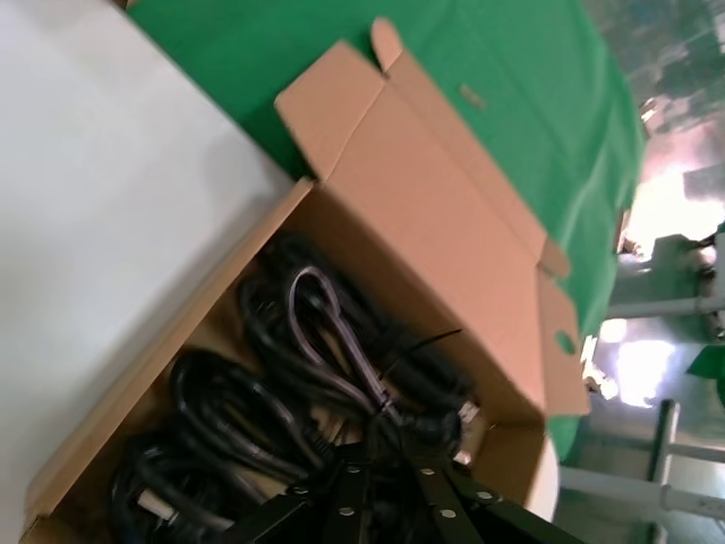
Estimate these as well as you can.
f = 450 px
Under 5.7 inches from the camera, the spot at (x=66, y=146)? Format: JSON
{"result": false}
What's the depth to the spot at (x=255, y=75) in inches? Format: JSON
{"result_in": 11.6}
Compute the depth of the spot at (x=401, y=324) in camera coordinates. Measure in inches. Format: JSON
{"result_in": 11.6}
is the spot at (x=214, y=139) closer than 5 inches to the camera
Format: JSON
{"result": false}
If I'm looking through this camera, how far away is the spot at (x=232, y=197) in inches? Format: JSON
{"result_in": 10.5}
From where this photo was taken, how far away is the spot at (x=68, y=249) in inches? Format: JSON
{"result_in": 8.3}
